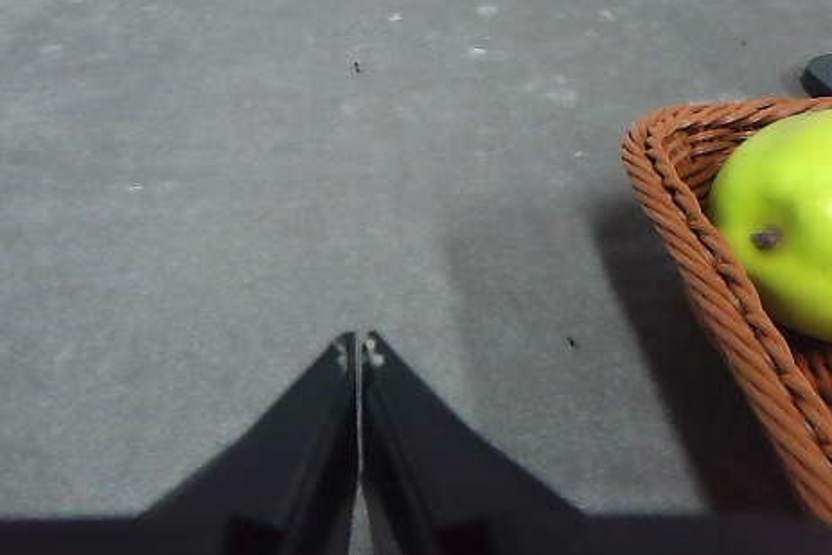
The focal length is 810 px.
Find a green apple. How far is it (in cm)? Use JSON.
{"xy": [814, 202], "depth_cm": 23.4}
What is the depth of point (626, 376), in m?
0.282
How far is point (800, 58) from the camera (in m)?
0.481
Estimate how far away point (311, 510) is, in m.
0.085
